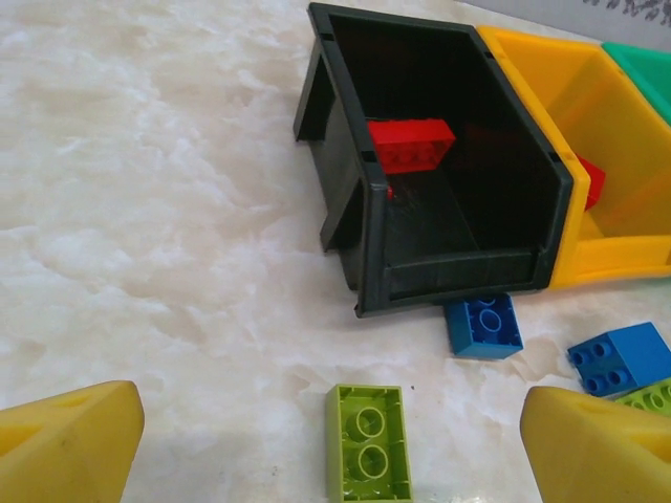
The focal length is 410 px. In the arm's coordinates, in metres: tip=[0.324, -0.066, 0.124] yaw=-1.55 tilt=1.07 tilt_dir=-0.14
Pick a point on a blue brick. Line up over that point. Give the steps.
Blue brick: at (627, 358)
Spot straight below the gripper: (260, 466)
Offset right in the image ≈ 0.192 m
Offset up in the image ≈ 0.057 m
Image right, in the arm's axes = (cos(yaw), sin(yaw)) = (cos(-1.55), sin(-1.55)) = (0.021, -1.000)
Image up, in the arm's axes = (-sin(yaw), cos(yaw)) = (1.000, 0.021)
Move = offset right × image right + offset up × image up = 0.192 × (0.021, -1.000) + 0.057 × (1.000, 0.021) = (0.061, -0.191) m
Target = tip + move = (0.324, -0.066) + (0.061, -0.191) = (0.385, -0.257) m
Distance to move = √(0.061² + (-0.191)²) = 0.201 m
Lined up to begin with (within 0.02 m)? 0.201 ≥ 0.02, so no
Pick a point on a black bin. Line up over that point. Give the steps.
Black bin: at (469, 227)
Spot straight below the gripper: (260, 466)
Offset right in the image ≈ 0.127 m
Offset up in the image ≈ 0.153 m
Image right, in the arm's axes = (cos(yaw), sin(yaw)) = (cos(-1.55), sin(-1.55)) = (0.021, -1.000)
Image up, in the arm's axes = (-sin(yaw), cos(yaw)) = (1.000, 0.021)
Move = offset right × image right + offset up × image up = 0.127 × (0.021, -1.000) + 0.153 × (1.000, 0.021) = (0.156, -0.124) m
Target = tip + move = (0.324, -0.066) + (0.156, -0.124) = (0.480, -0.190) m
Distance to move = √(0.156² + (-0.124)²) = 0.199 m
Lined up to begin with (within 0.02 m)? 0.199 ≥ 0.02, so no
